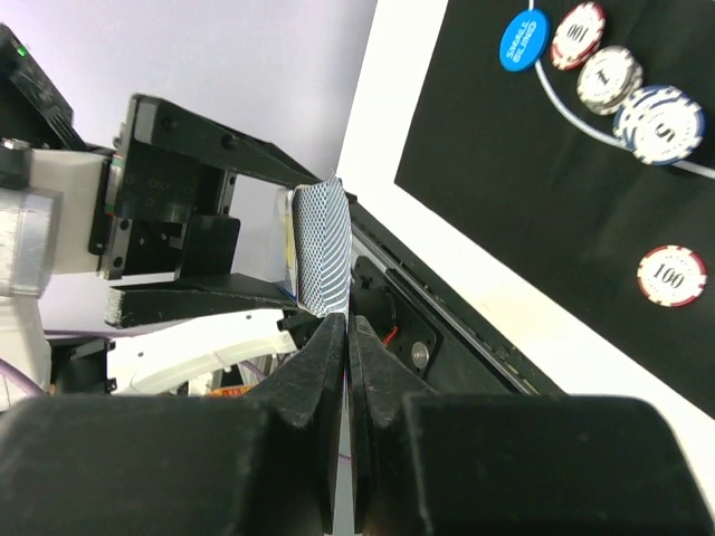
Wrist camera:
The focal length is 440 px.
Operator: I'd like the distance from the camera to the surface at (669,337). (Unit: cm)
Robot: 28.6 centimeters.
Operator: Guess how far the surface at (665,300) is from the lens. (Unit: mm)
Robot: 286 millimeters.
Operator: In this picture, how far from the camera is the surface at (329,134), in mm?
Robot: 727 millimeters.
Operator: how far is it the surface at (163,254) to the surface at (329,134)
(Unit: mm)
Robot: 517 millimeters.
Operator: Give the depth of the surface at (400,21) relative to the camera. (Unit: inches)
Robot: 22.0 inches.
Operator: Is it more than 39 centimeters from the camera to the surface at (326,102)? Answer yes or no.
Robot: Yes.
